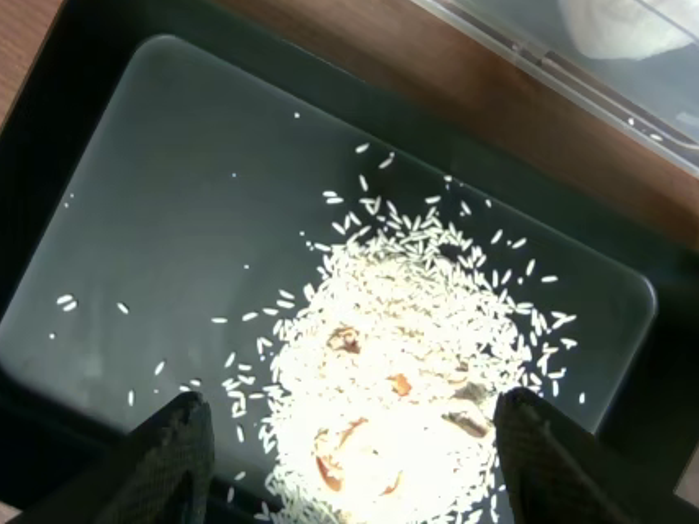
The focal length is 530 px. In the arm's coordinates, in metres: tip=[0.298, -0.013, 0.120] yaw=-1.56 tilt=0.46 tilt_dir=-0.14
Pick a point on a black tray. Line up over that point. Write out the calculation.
Black tray: pixel (133, 198)
Spot straight below the gripper: (325, 310)
Error right in the image ≈ -0.079 m
Error up in the image ≈ 0.046 m
Image right, in the arm's axes = (cos(yaw), sin(yaw)) = (cos(-1.56), sin(-1.56)) = (0.011, -1.000)
Image up, in the arm's axes = (-sin(yaw), cos(yaw)) = (1.000, 0.011)
Move = error right × image right + error up × image up = -0.079 × (0.011, -1.000) + 0.046 × (1.000, 0.011) = (0.045, 0.080) m
Target = tip + move = (0.298, -0.013) + (0.045, 0.080) = (0.343, 0.067) m
Distance to move = √(0.045² + 0.080²) = 0.092 m
Lined up before moving (within 0.02 m)? 0.092 ≥ 0.02, so no
